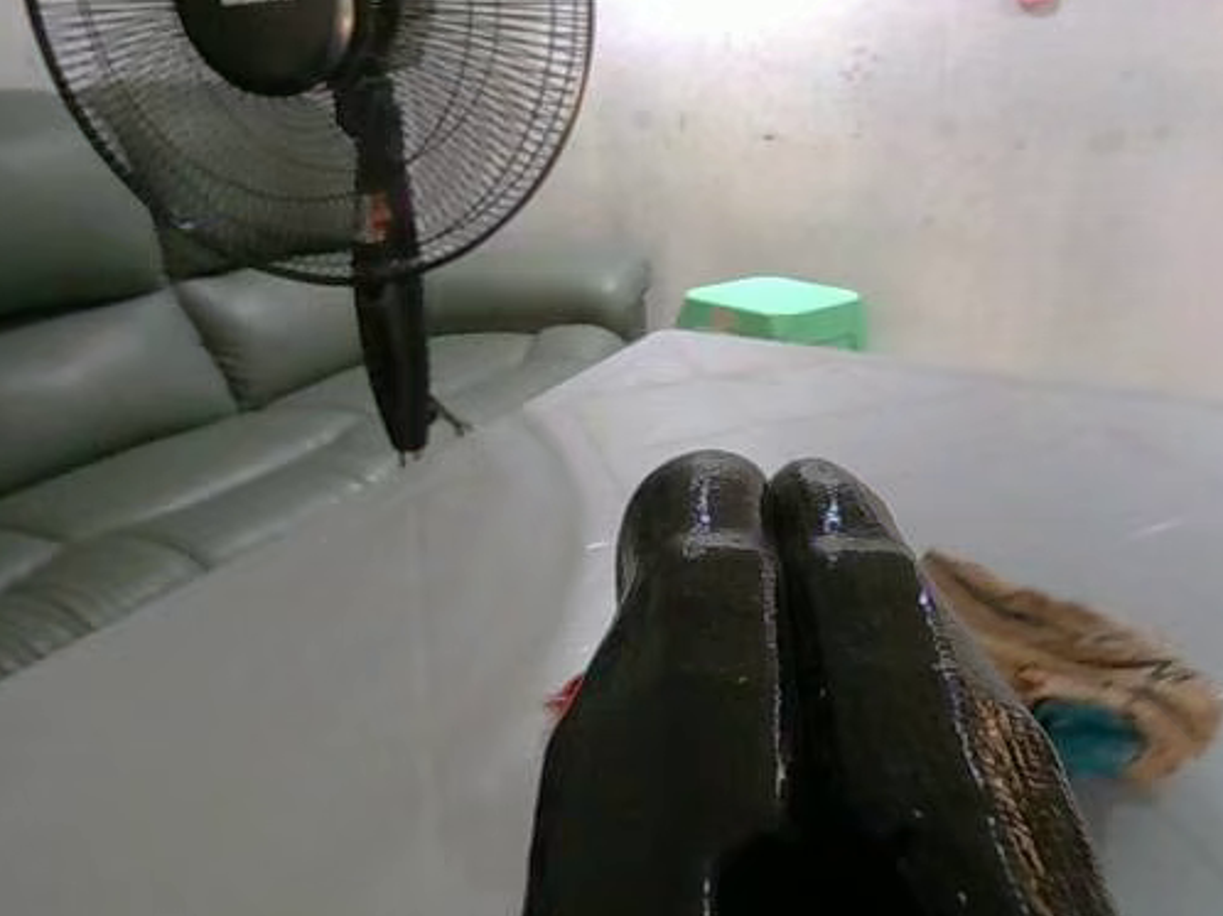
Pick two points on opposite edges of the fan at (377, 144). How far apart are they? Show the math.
Physical size ≈ 35.3 cm
Opposite edges: (94, 144), (561, 144)
Size in pixels = 561 - 94 = 467 px
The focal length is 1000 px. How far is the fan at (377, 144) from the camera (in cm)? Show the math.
Distance from the camera = focal length × physical size / size in pixels = 1000 × 35.3 / 467 = 75.6 cm
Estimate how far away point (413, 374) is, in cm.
89.9
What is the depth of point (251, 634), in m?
0.420
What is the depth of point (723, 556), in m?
0.075
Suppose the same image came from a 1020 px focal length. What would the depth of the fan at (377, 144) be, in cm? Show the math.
Distance from the camera = focal length × physical size / size in pixels = 1020 × 35.3 / 467 = 77.1 cm
